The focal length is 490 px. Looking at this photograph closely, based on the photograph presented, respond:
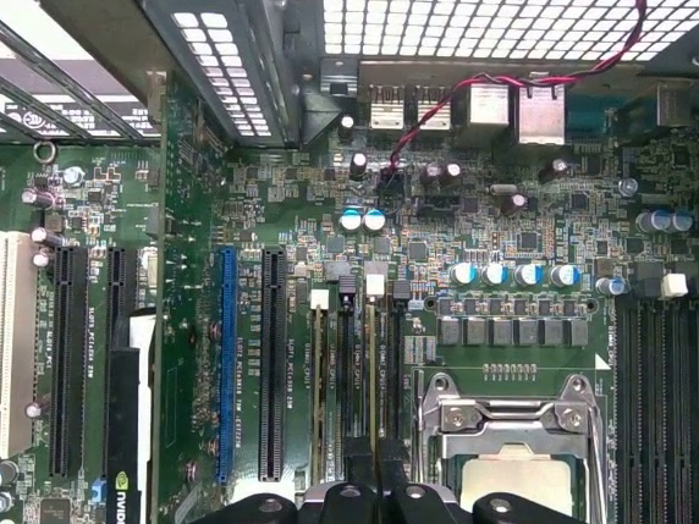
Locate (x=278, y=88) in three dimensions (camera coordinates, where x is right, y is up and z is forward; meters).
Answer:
(-0.022, 0.053, 0.148)

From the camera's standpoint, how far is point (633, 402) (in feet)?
0.635

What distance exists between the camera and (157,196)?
19.8cm

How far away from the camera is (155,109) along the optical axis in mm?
132

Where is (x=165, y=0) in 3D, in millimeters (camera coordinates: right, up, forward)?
(-38, 54, 99)

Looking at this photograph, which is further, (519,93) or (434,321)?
(434,321)

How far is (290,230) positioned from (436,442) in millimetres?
103

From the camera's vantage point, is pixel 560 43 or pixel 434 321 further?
pixel 434 321

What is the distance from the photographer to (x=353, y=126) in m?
0.196

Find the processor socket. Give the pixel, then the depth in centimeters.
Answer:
(508, 463), 18.7 centimeters

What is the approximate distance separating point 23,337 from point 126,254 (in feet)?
0.167

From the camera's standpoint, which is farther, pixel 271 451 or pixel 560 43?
pixel 271 451

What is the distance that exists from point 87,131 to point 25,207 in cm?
4.4

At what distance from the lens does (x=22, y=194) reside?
196 mm

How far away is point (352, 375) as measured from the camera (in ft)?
0.631

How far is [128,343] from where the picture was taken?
0.131 metres

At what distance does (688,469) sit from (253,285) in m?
0.191

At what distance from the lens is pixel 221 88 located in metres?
0.142
